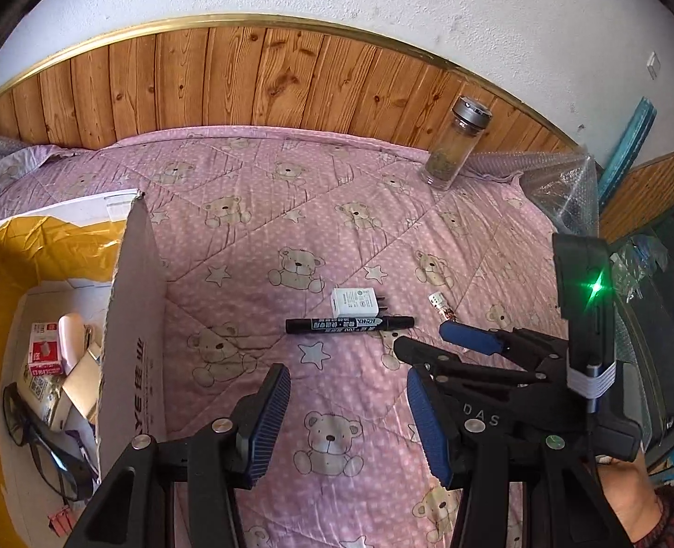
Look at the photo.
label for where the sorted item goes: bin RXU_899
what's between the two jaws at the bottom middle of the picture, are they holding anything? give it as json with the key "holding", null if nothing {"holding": null}
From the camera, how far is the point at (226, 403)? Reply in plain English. I'd say 0.21 meters.
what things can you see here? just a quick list box, marker, charger, jar, grippers, bedding
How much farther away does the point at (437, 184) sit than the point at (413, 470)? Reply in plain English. It's 0.30 meters deeper.
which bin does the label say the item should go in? it should go in bin RXU_899.
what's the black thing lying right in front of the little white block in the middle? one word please marker
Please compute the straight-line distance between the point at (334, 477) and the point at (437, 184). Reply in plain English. The distance is about 0.51 meters.
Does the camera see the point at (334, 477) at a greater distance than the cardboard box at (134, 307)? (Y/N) Y.
